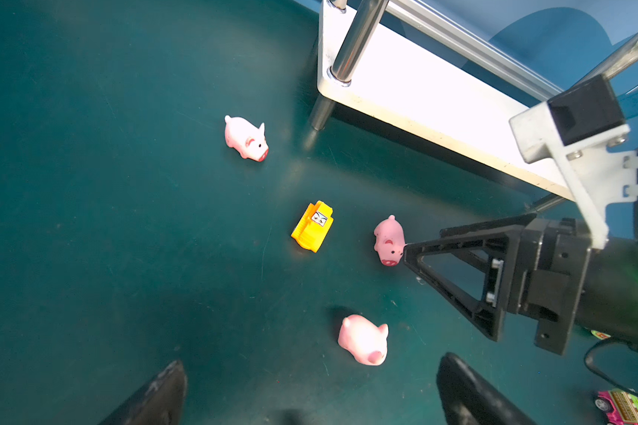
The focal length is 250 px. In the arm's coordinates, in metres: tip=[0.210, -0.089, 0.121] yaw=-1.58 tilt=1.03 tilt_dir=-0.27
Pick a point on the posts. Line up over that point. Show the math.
Posts: at (360, 27)
Going straight down, the gripper lands at: (248, 375)
Gap right in the image: about 0.052 m
Gap up in the image: about 0.261 m
Image right, in the arm's axes = (cos(yaw), sin(yaw)) = (cos(-1.58), sin(-1.58)) = (-0.009, -1.000)
Image up, in the arm's axes = (-sin(yaw), cos(yaw)) = (1.000, -0.009)
Move = gap right * image right + gap up * image up = 0.052 * (-0.009, -1.000) + 0.261 * (1.000, -0.009) = (0.261, -0.054) m
Goal = tip + move = (0.210, -0.089) + (0.261, -0.054) = (0.471, -0.143) m
Length of the move = sqrt(0.261^2 + (-0.054)^2) = 0.267 m
Lined up before moving (within 0.02 m)? 0.267 >= 0.02, so no
